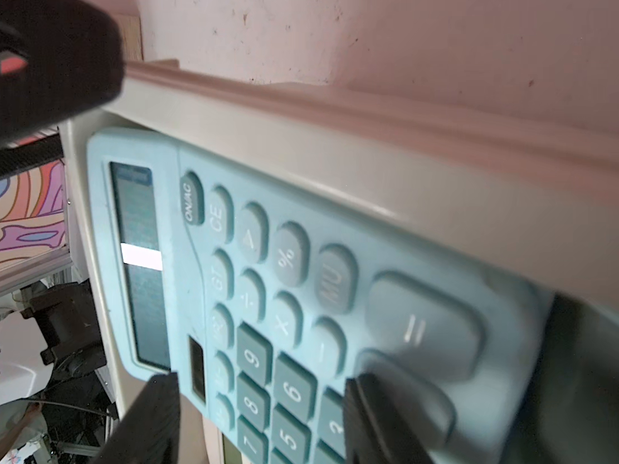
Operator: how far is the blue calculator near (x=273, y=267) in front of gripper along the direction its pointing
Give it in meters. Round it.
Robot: 0.02 meters.
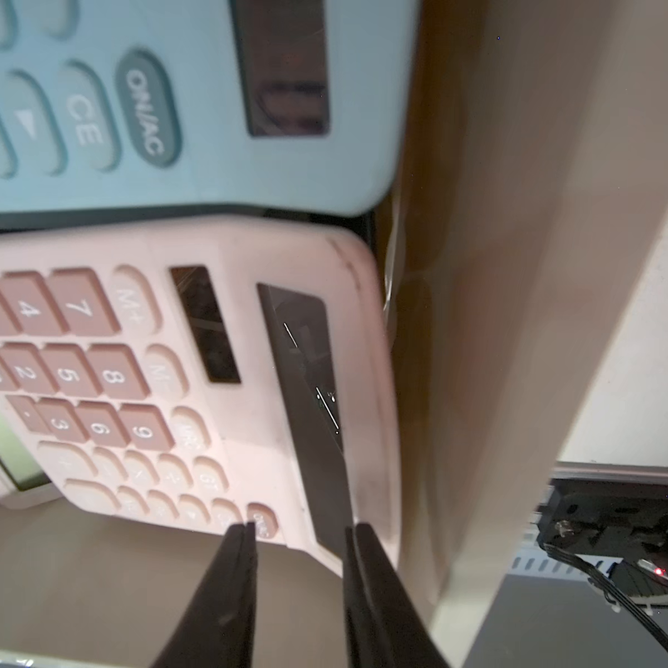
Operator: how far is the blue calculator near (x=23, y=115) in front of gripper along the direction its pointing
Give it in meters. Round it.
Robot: 0.03 meters.
